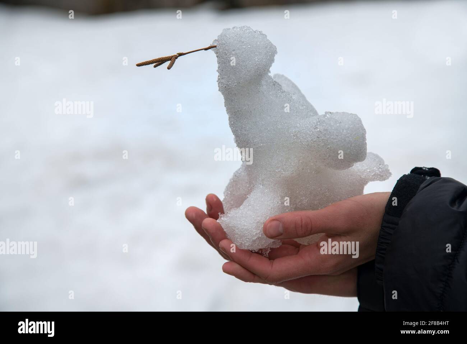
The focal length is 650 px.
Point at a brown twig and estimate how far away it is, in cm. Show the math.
Pixel: (170, 58)
Endpoints: (136, 65), (216, 46)
Size in the image = sqrt((216 - 136)^2 + (65 - 46)^2) = 82 px
Real size: about 7.7 cm
Depth = focal length * real size / size in the image = 650 * 7.7 / 82 = 61.0 cm
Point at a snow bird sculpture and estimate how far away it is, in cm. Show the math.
Pixel: (280, 142)
Endpoints: (224, 30), (320, 235)
Size in the image = sqrt((320 - 224)^2 + (235 - 30)^2) = 226 px
Real size: about 21.8 cm
Depth = focal length * real size / size in the image = 650 * 21.8 / 226 = 62.7 cm
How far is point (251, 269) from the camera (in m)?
0.626
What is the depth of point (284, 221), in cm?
58.2
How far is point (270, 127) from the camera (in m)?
0.627
